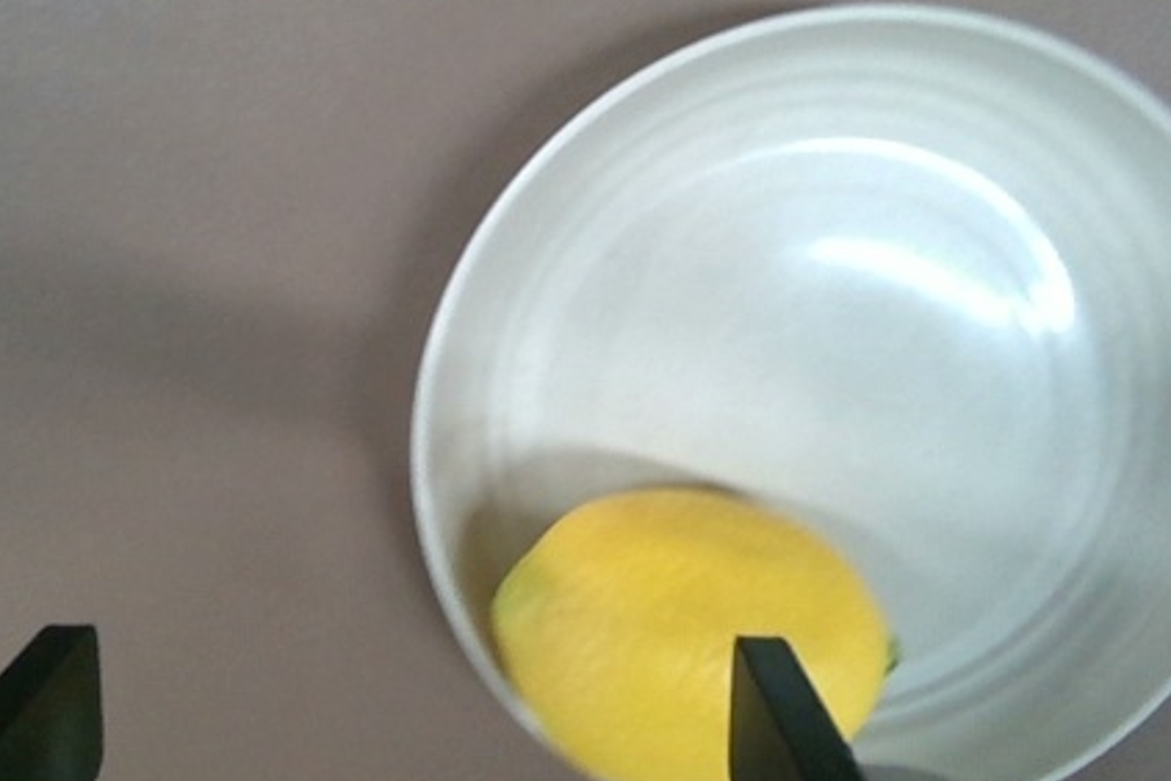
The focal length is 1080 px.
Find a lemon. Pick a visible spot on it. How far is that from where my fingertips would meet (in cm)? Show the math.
Where the fingertips would meet: pixel (417, 686), depth: about 16.4 cm
Lemon: pixel (687, 638), depth: about 21.3 cm
Forward = object depth - fingertip depth = 21.3 - 16.4 = 4.9 cm
Right of the fingertips: about 5.1 cm
Down from the fingertips: about 0.9 cm
Total distance = sqrt(forward^2 + right^2 + down^2) = sqrt(4.9^2 + 5.1^2 + 0.9^2) = 7.1 cm
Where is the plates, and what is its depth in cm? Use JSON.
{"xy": [1141, 267], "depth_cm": 24.8}
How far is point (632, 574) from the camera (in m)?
0.219
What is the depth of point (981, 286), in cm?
25.5
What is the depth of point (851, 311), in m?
0.257
